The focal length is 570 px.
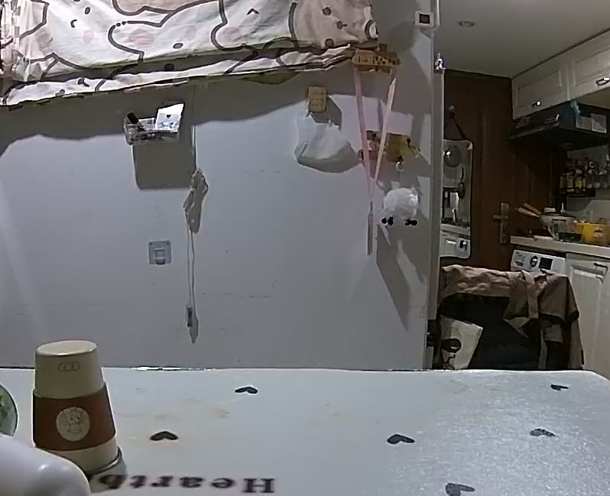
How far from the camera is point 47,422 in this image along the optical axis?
42.7 cm

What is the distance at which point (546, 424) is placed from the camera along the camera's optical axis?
0.560 metres

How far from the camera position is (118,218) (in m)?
1.352

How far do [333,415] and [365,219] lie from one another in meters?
0.831

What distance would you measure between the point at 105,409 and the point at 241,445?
13.4cm

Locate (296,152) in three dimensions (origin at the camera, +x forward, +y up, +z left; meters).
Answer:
(1.361, 0.232, 0.019)

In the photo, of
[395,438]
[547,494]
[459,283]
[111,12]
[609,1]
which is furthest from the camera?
[609,1]

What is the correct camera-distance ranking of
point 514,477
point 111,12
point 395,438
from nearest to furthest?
point 514,477 < point 395,438 < point 111,12

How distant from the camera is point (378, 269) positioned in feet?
4.537

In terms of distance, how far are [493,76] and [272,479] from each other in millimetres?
3562

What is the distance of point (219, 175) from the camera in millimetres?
1359

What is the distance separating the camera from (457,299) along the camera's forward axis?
1473 millimetres

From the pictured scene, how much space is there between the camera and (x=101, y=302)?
53.36 inches

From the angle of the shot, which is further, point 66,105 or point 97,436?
point 66,105

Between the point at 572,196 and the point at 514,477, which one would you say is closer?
the point at 514,477

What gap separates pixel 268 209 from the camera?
4.490 feet

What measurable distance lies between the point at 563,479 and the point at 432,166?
1026 millimetres

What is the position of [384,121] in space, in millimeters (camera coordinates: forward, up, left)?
(1350, 310, -190)

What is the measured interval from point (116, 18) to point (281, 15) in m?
0.405

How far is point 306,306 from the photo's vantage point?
1.378 m

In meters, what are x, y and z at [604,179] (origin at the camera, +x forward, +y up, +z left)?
(3.029, 0.475, -1.746)

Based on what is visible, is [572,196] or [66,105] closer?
[66,105]

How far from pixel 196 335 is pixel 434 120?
793 millimetres
